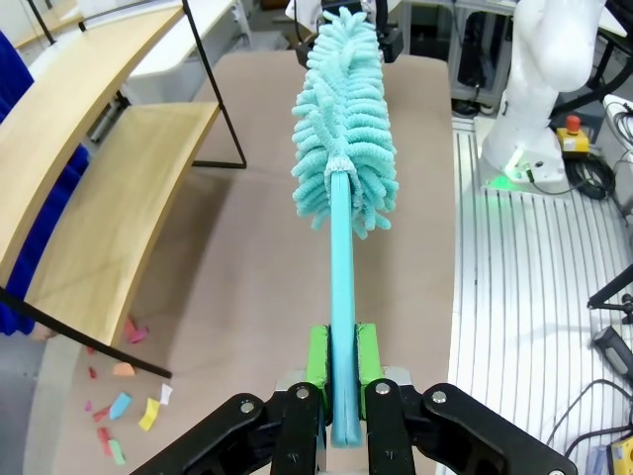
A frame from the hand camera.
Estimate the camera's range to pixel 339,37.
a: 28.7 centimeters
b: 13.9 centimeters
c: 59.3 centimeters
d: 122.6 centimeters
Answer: a
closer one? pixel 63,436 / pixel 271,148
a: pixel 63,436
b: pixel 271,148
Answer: a
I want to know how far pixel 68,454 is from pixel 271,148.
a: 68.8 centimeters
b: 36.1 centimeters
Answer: a
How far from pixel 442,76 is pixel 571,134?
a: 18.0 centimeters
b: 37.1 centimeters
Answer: b
